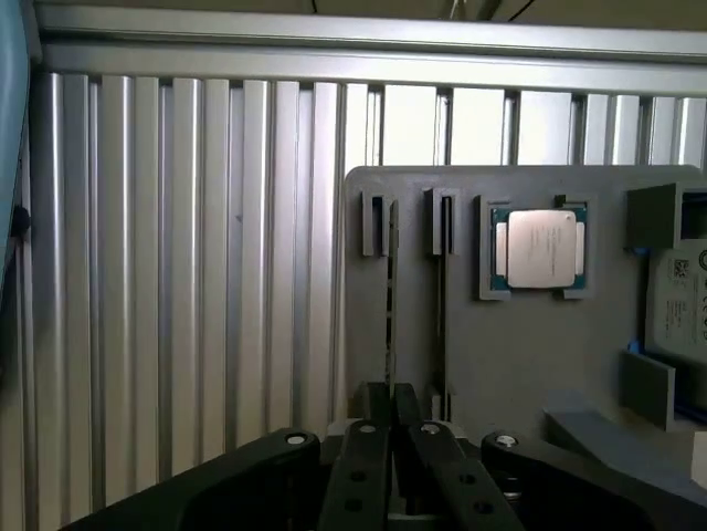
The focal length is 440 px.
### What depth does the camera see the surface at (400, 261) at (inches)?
I'd say 9.7 in.

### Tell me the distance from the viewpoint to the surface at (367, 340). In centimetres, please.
About 24.9 cm from the camera.

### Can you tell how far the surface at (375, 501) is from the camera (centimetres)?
Roughly 7.7 cm from the viewpoint.

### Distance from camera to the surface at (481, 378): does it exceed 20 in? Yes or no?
no

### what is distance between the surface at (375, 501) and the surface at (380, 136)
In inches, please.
About 8.4 in apart.

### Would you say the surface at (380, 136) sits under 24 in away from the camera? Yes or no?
yes

